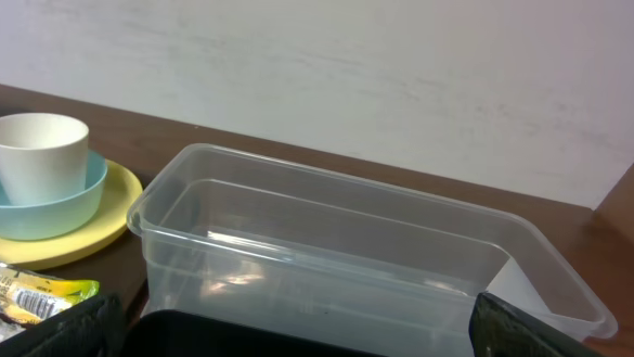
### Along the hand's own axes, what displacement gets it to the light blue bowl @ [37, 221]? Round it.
left 22cm, down 7cm, forward 18cm

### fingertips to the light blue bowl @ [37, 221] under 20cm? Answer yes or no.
no

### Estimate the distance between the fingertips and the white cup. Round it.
approx. 28cm

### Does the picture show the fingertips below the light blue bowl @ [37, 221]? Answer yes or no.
yes

